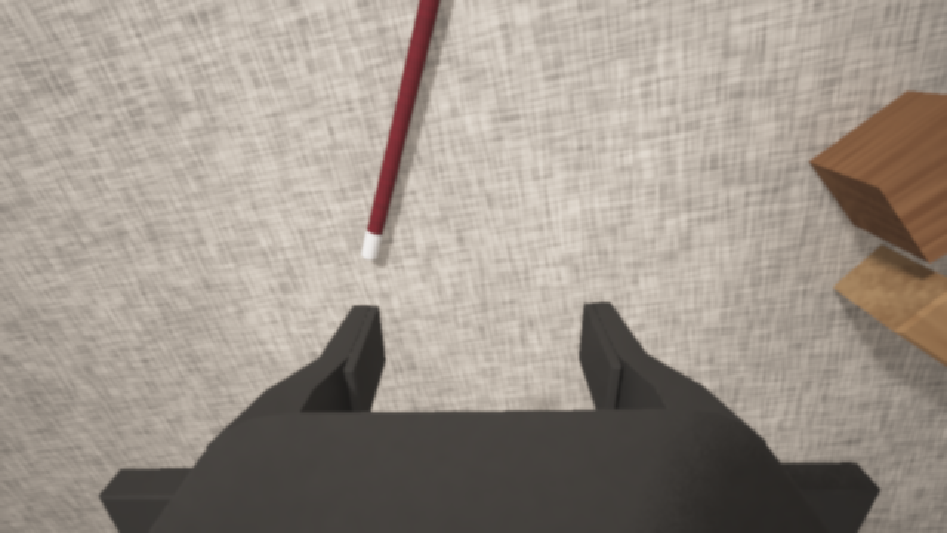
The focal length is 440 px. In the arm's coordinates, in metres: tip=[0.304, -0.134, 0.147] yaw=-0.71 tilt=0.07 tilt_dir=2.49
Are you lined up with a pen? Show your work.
Pen: at (400, 123)
Where the gripper would land: (491, 229)
Offset right in the image ≈ -0.036 m
Offset up in the image ≈ 0.047 m
Image right, in the arm's axes = (cos(yaw), sin(yaw)) = (cos(-0.71), sin(-0.71)) = (0.758, -0.652)
Image up, in the arm's axes = (-sin(yaw), cos(yaw)) = (0.652, 0.758)
Move = offset right × image right + offset up × image up = -0.036 × (0.758, -0.652) + 0.047 × (0.652, 0.758) = (0.003, 0.059) m
Target = tip + move = (0.304, -0.134) + (0.003, 0.059) = (0.307, -0.075) m
Length of the move = √(0.003² + 0.059²) = 0.059 m
Lined up (within 0.02 m)? 0.059 ≥ 0.02, so no
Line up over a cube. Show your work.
Cube: at (895, 173)
Where the gripper would land: (491, 229)
Offset right in the image ≈ 0.129 m
Offset up in the image ≈ 0.033 m
Image right, in the arm's axes = (cos(yaw), sin(yaw)) = (cos(-0.71), sin(-0.71)) = (0.758, -0.652)
Image up, in the arm's axes = (-sin(yaw), cos(yaw)) = (0.652, 0.758)
Move = offset right × image right + offset up × image up = 0.129 × (0.758, -0.652) + 0.033 × (0.652, 0.758) = (0.119, -0.059) m
Target = tip + move = (0.304, -0.134) + (0.119, -0.059) = (0.423, -0.193) m
Length of the move = √(0.119² + (-0.059)²) = 0.133 m
Lined up to begin with (within 0.02 m)? 0.133 ≥ 0.02, so no
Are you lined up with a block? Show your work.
Block: at (901, 298)
Where the gripper would land: (491, 229)
Offset right in the image ≈ 0.156 m
Offset up in the image ≈ -0.016 m
Image right, in the arm's axes = (cos(yaw), sin(yaw)) = (cos(-0.71), sin(-0.71)) = (0.758, -0.652)
Image up, in the arm's axes = (-sin(yaw), cos(yaw)) = (0.652, 0.758)
Move = offset right × image right + offset up × image up = 0.156 × (0.758, -0.652) + (-0.016) × (0.652, 0.758) = (0.108, -0.114) m
Target = tip + move = (0.304, -0.134) + (0.108, -0.114) = (0.412, -0.248) m
Length of the move = √(0.108² + (-0.114)²) = 0.157 m
Lined up (within 0.02 m)? 0.157 ≥ 0.02, so no
